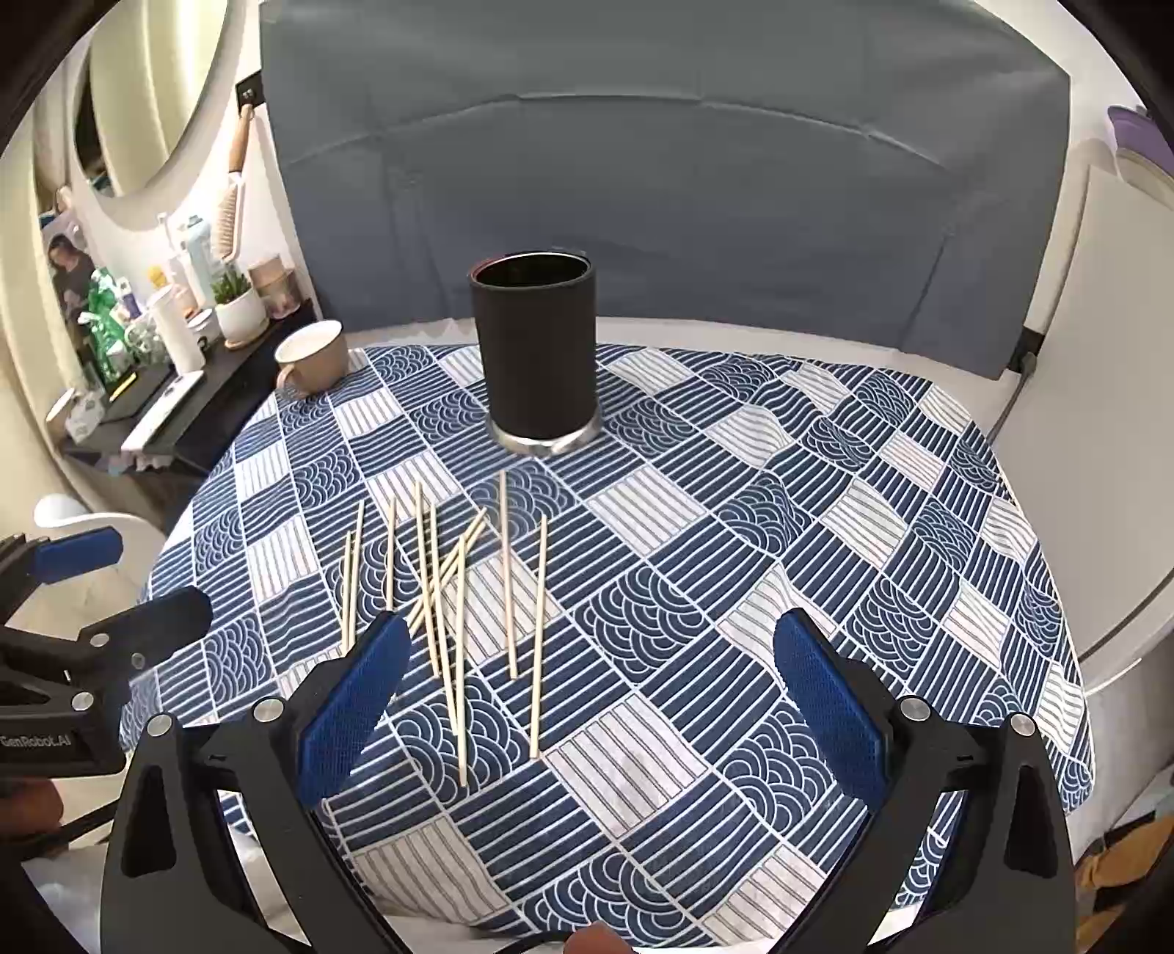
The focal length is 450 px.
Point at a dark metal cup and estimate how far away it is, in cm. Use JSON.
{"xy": [532, 299], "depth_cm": 31.6}
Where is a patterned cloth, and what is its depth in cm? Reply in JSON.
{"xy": [682, 809], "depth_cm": 21.8}
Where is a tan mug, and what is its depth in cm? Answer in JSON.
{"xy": [312, 359], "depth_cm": 47.0}
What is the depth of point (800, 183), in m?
0.413
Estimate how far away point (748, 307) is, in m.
0.559
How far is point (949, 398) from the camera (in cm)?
46.1
